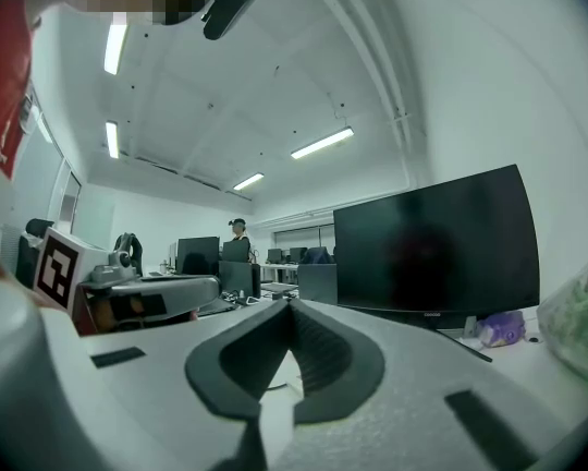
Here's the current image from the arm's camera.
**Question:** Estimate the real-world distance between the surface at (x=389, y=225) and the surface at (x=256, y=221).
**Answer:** The distance is about 5.79 metres.

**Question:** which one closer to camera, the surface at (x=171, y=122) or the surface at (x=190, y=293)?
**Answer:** The nearer one is the surface at (x=190, y=293).

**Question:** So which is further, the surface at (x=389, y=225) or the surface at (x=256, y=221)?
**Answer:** That's the surface at (x=256, y=221).

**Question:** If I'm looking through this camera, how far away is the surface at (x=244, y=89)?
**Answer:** That's 1.88 metres.

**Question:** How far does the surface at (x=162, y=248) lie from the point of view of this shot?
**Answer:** Maybe 3.75 metres.

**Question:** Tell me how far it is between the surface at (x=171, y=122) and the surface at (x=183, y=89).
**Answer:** Estimated: 0.93 metres.

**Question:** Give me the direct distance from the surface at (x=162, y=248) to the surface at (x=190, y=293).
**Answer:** ~5.02 metres

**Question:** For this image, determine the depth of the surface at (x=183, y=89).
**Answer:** Roughly 1.75 metres.

